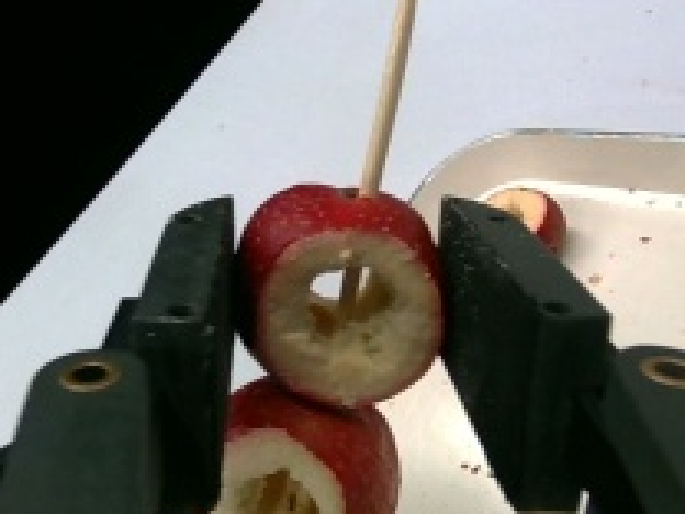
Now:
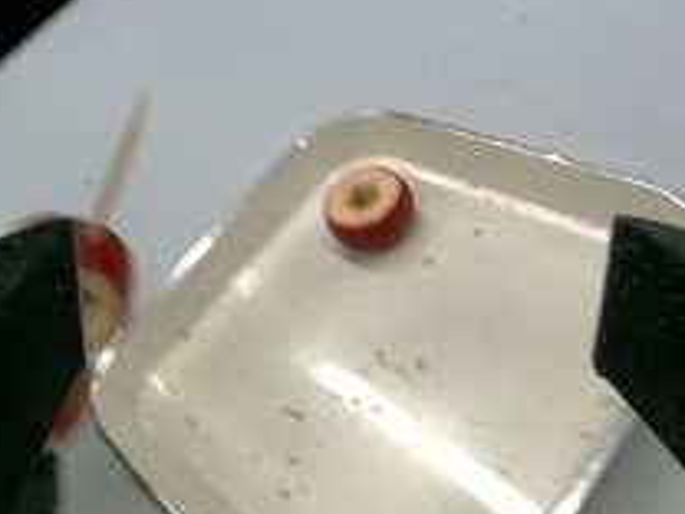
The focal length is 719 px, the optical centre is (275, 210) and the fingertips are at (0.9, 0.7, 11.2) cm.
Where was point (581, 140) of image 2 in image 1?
out of view
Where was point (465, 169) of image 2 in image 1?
[619, 174]
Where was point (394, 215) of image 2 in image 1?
[545, 235]
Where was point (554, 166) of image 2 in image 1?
out of view
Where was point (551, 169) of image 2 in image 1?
out of view
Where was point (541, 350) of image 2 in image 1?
out of view
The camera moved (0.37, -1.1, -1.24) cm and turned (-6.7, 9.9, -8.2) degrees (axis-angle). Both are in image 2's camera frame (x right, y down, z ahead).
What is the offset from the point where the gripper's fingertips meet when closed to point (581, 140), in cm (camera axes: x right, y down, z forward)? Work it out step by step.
In image 1: out of view, so can't triangulate
Depth by eye ≈ 24.0 cm
Right of the camera = (x - centre x) × depth / focal length = (581 - 275) × 24.0 / 719 = 10.2 cm
Down from the camera = (y - centre y) × depth / focal length = (140 - 210) × 24.0 / 719 = -2.3 cm
Offset = (right, down, depth) - fingertips = (10.2, -2.3, 24.0) - (0.9, 0.7, 11.2) = (9.3, -3.0, 12.8) cm
Between the fingers? no
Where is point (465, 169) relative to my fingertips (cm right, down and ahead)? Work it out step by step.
In image 1: (619, 174)
Lens distortion: small
With the camera's turn undone = (619, 174) rotated by (6.7, -9.9, 8.2) degrees = (486, 132)
Shift in y = 132 - 169 = -37 px
Pixels from centre = 132 - 210 = -78 px
Depth = (focal length × move down - pixels from centre × move ahead) / shift = (719 × (-1.1) - (-78) × (-1.24)) / (-37) = (-790.9 - 96.72) / (-37) = -887.62 / (-37) = 24.0 cm
Right of the camera = (x - centre x) × depth / focal length = (465 - 275) × 24.0 / 719 = 6.3 cm
Down from the camera = (y - centre y) × depth / focal length = (169 - 210) × 24.0 / 719 = -1.4 cm
Offset = (right, down, depth) - fingertips = (6.3, -1.4, 24.0) - (0.9, 0.7, 11.2) = (5.4, -2.1, 12.8) cm
Between the fingers? no
